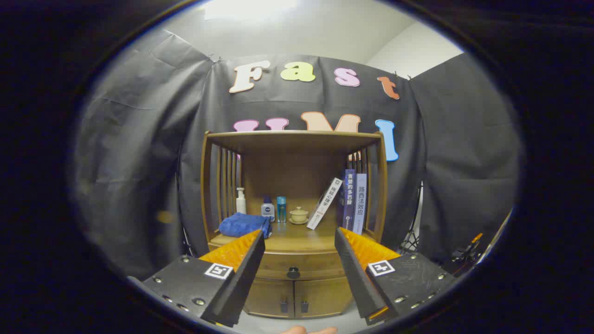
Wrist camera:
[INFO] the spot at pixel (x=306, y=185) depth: 0.738 m
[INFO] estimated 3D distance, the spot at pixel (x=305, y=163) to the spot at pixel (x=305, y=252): 0.481 m
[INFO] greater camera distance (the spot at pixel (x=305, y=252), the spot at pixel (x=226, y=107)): The spot at pixel (x=226, y=107)
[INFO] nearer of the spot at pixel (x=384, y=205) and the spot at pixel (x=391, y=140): The spot at pixel (x=384, y=205)
